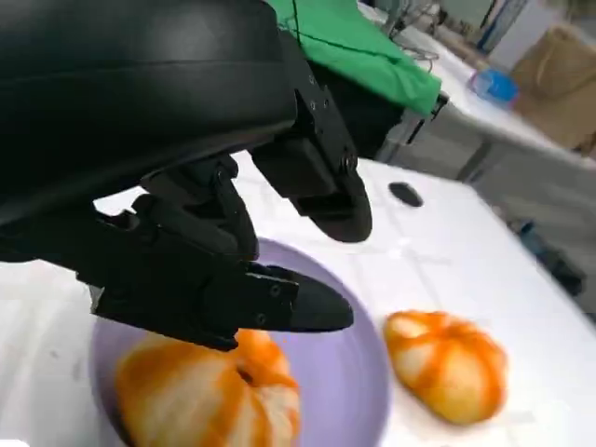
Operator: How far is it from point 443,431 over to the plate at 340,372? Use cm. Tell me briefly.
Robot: ~9.0 cm
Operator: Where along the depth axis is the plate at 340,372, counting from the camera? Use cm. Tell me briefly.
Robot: It's 27.6 cm away.
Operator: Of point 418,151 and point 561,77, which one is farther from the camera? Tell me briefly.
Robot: Point 418,151 is more distant.
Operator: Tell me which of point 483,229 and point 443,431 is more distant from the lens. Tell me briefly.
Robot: Point 483,229 is more distant.
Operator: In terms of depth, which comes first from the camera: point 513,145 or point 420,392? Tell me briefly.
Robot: The closer one is point 420,392.
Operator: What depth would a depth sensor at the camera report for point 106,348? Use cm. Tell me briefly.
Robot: About 21.1 cm from the camera.
